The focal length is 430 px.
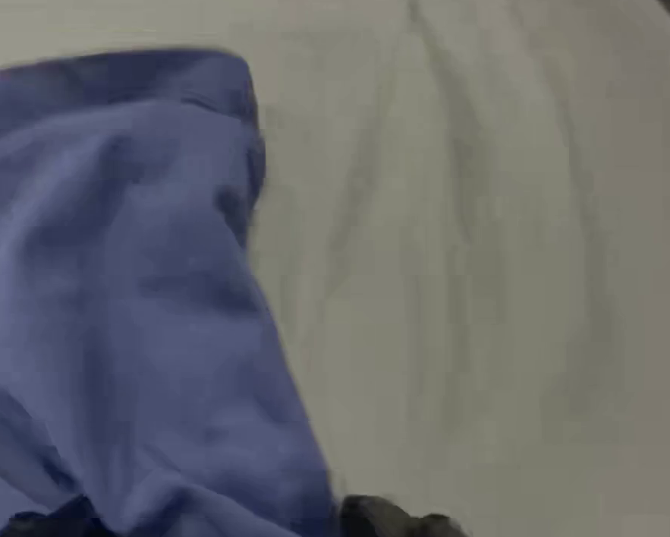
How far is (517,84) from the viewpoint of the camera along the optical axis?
20.8 cm

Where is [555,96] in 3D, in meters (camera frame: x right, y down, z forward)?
(0.124, -0.095, 0.213)

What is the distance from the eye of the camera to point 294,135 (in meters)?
0.159

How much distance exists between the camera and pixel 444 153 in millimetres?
170

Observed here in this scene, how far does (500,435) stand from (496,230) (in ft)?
0.239

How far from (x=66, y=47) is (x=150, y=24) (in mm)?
44

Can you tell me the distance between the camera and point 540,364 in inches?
5.36

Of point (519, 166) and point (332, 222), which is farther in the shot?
point (519, 166)

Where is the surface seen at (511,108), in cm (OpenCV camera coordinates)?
(8.8, -7.7, 19.5)

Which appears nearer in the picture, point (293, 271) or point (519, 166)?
point (293, 271)

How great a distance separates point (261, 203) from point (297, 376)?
5.8cm

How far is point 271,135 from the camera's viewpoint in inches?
6.20

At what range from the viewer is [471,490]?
11.3cm

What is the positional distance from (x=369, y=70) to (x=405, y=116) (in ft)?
0.103

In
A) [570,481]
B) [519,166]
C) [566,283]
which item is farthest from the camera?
[519,166]

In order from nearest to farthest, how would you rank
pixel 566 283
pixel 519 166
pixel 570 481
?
pixel 570 481 → pixel 566 283 → pixel 519 166

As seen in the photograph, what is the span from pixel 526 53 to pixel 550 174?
10.0cm

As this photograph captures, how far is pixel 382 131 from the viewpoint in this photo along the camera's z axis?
0.168 metres

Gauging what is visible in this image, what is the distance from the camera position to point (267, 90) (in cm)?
16.9

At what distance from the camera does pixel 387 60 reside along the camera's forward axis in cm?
19.3

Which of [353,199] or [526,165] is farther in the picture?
[526,165]

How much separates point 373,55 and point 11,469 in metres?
0.213

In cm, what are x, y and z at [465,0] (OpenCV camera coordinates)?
(9.4, -17.4, 24.8)
